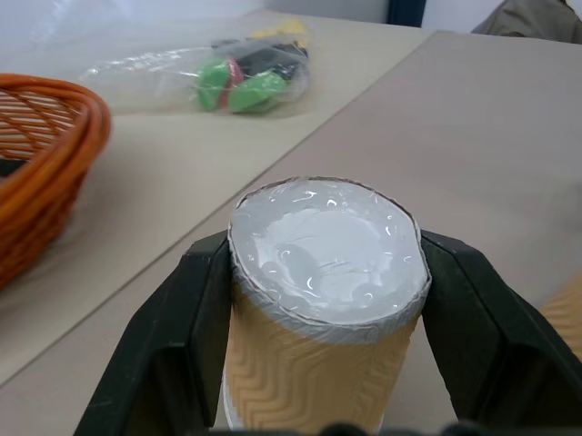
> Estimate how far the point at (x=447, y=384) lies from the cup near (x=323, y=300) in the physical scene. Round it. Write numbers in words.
three centimetres
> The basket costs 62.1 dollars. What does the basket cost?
62.1 dollars
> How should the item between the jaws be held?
Gently, by its sides
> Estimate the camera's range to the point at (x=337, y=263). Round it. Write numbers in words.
nine centimetres
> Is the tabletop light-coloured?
Yes, it is.
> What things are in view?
Orange basket, clear plastic bag, tan ribbed cup-like object, black gripper jaws
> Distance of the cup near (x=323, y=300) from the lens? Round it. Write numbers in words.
eight centimetres
